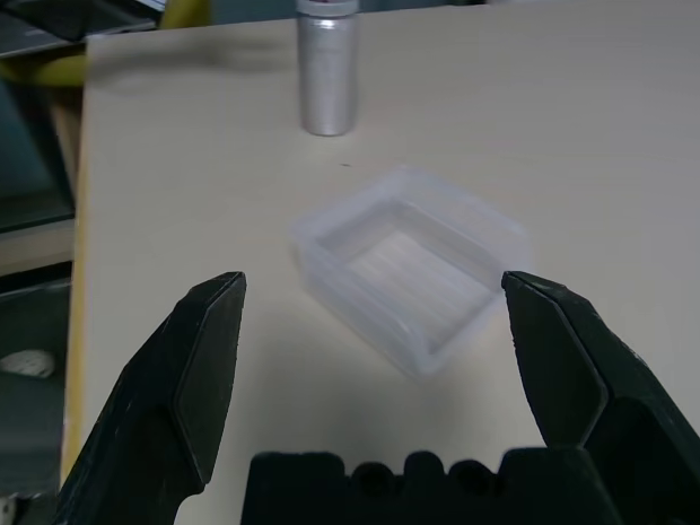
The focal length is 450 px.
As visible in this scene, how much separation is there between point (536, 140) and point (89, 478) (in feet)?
1.607

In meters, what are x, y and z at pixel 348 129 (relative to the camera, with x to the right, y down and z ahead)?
(-0.002, -0.139, 0.462)

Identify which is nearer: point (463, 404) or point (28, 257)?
point (463, 404)

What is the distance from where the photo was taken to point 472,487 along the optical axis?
0.206ft

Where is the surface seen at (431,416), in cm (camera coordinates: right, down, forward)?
(4.0, 7.6, 22.0)

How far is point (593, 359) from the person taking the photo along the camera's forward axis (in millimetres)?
85

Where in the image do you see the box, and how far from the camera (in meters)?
(412,262), 0.298 meters

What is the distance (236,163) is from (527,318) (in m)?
0.358

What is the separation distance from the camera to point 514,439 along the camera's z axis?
21.1 cm

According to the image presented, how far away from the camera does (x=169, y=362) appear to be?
8.2cm

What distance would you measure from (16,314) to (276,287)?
3.511ft

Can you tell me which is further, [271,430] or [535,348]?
[271,430]

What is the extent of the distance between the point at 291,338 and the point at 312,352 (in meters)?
0.016

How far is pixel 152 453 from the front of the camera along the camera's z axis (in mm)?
73

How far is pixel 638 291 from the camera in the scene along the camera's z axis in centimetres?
29.0

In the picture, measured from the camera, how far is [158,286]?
286mm

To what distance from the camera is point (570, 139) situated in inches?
18.41
